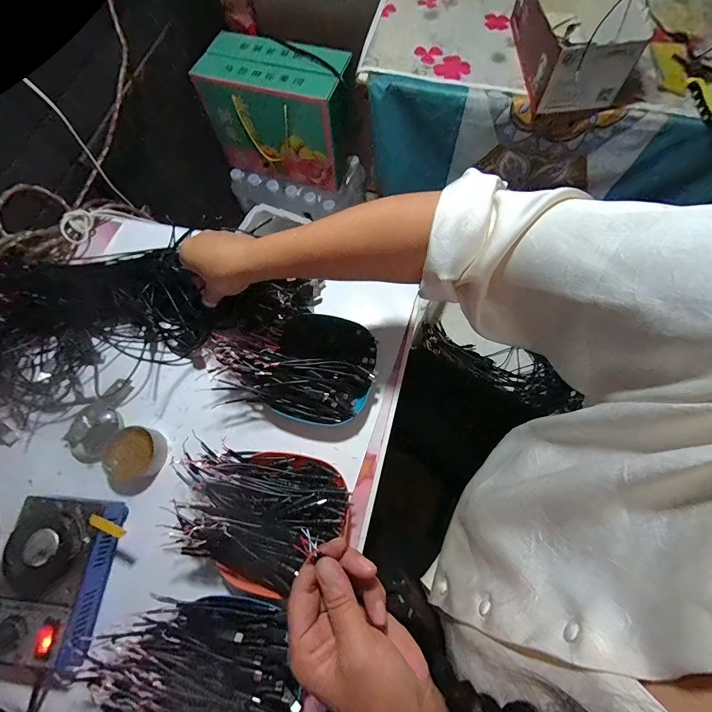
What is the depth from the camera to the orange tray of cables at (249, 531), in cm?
37.3
